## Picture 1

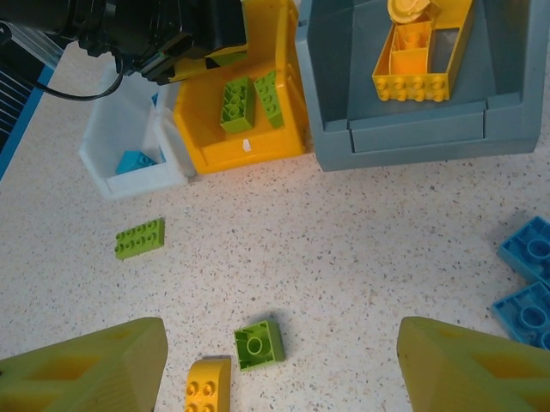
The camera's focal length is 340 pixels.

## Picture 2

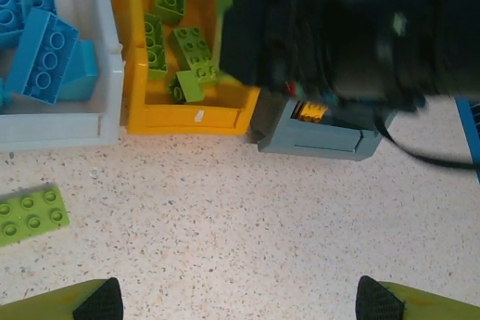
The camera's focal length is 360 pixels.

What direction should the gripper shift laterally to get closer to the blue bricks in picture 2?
left
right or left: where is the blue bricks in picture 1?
right
